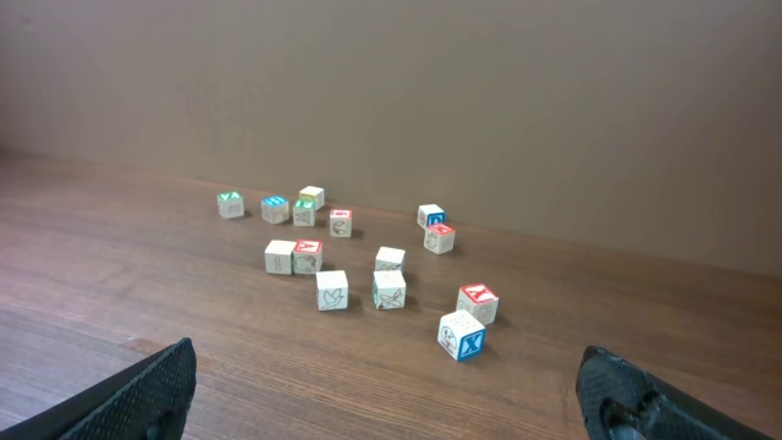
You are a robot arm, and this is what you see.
How far from the camera would you say the dog-picture cube near 479,301 is?
Answer: Roughly 39.3 cm.
Tell me the sideways offset of the dog-picture cube near 479,301 relative to the end effector.
Answer: 9.0 cm right.
